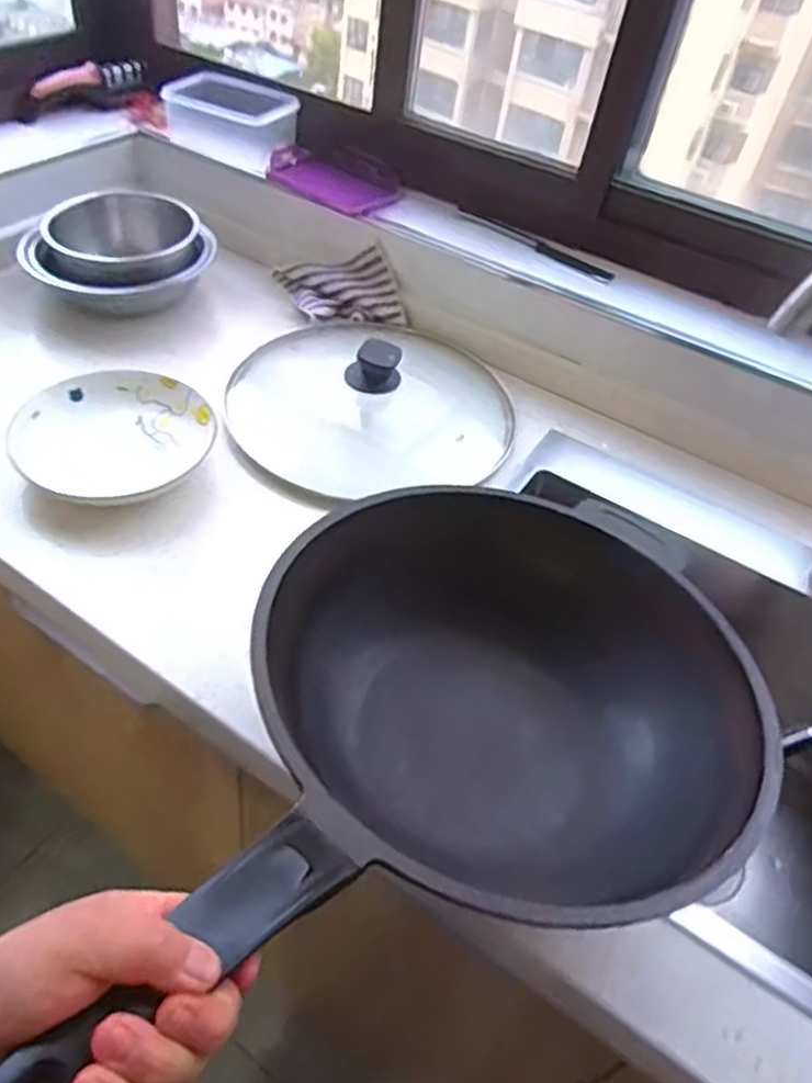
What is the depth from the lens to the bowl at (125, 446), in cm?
79.8
